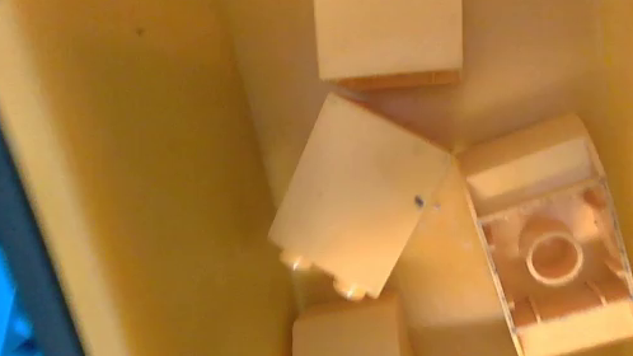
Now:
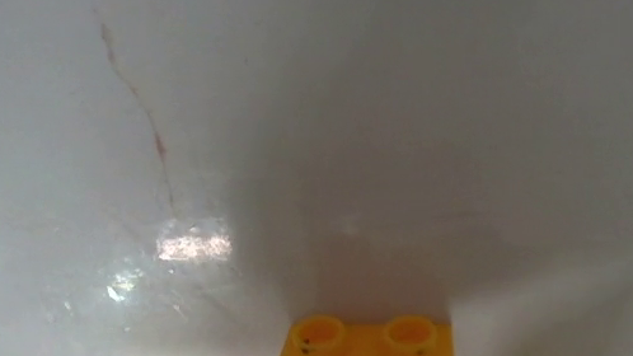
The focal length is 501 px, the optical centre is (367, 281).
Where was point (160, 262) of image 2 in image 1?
out of view
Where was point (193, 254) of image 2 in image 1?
out of view
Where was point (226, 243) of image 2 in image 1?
out of view
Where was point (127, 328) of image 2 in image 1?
out of view
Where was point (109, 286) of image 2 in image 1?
out of view
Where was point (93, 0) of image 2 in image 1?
out of view
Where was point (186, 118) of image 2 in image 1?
out of view
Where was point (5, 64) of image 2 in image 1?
out of view
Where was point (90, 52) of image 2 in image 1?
out of view
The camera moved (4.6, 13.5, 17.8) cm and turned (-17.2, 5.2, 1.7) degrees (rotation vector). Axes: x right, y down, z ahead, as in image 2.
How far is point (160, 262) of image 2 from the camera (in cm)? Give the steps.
Match in image 1: out of view, so can't triangulate
Estimated depth ≈ 9.3 cm
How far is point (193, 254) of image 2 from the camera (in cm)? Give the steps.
Match in image 1: out of view, so can't triangulate
Estimated depth ≈ 9.1 cm
